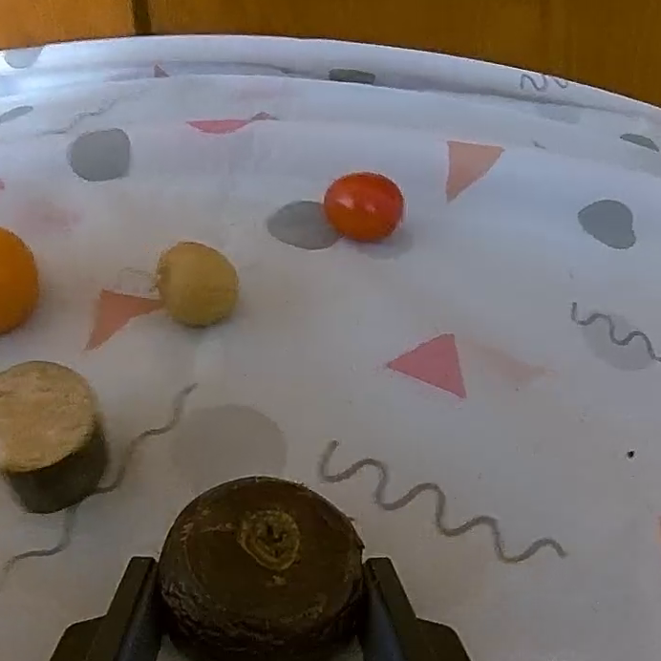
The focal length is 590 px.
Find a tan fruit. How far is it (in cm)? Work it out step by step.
Position in the image: (198, 285)
Edge pixels: (196, 242), (196, 329)
Apparent size = 329 - 242 = 87 px
Real size ≈ 2.8 cm
Distance from the camera = focal length × real size / apparent size = 590 × 2.8 / 87 = 19.0 cm
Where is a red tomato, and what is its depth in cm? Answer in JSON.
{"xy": [365, 206], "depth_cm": 20.7}
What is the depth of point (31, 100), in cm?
33.0
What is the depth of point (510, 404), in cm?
16.6
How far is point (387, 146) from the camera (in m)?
0.223
